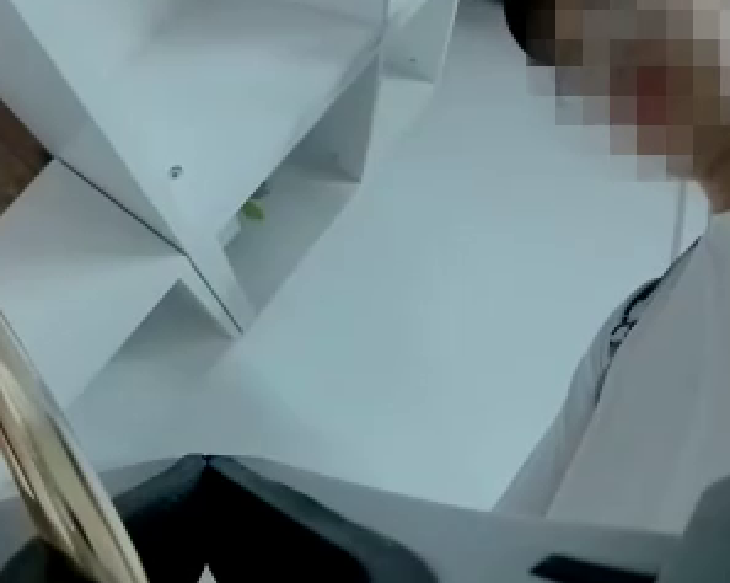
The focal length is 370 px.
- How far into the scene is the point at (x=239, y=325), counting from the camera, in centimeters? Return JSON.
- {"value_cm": 50.4}
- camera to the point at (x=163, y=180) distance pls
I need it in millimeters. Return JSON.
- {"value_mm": 205}
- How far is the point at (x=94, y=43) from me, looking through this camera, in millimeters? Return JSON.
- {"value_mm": 274}
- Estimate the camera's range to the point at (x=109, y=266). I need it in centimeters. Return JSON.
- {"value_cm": 26.1}
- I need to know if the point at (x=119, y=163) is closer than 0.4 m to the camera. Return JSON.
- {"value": true}
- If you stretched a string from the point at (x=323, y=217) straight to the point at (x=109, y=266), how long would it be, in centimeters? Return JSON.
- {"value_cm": 39.3}
